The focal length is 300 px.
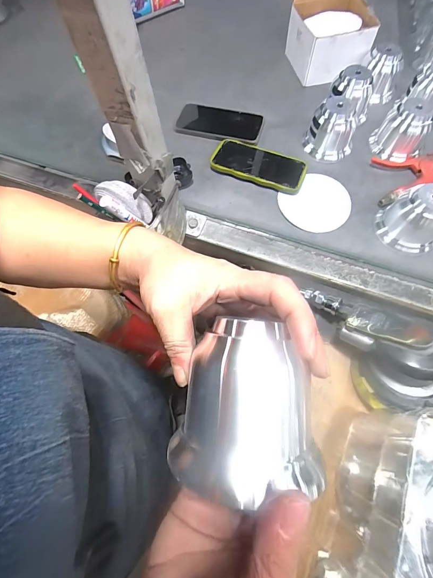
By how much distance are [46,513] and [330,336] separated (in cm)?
37.7

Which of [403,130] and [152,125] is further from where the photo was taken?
[403,130]

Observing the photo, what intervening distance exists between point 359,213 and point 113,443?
0.464 m

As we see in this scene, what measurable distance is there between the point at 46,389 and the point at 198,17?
3.415ft

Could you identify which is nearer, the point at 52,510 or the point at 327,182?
the point at 52,510

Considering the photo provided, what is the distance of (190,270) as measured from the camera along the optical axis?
0.201 meters

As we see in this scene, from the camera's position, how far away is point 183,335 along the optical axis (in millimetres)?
198

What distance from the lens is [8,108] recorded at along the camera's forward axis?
0.641 meters

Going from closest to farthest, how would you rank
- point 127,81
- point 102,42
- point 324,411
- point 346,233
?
point 102,42, point 127,81, point 324,411, point 346,233

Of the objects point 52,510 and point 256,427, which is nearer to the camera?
point 52,510

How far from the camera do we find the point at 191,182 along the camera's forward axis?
1.696 feet

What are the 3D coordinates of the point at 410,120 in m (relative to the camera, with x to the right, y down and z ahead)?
(0.325, -0.284, 0.476)

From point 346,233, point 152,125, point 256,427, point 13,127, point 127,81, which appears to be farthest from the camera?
point 13,127

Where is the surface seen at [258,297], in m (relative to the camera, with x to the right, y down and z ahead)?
(0.025, 0.003, 0.180)

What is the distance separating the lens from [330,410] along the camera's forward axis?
40.5 centimetres

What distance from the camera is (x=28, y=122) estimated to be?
61.7 centimetres

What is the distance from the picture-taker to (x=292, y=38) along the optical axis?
58.6cm

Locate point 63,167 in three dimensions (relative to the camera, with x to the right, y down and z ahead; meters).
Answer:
(-0.294, -0.235, 0.555)

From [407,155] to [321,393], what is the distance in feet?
1.417

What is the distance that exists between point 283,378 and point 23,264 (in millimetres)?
230

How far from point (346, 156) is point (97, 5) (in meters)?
0.476

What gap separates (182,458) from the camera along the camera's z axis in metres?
0.183

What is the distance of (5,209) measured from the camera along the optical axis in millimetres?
261
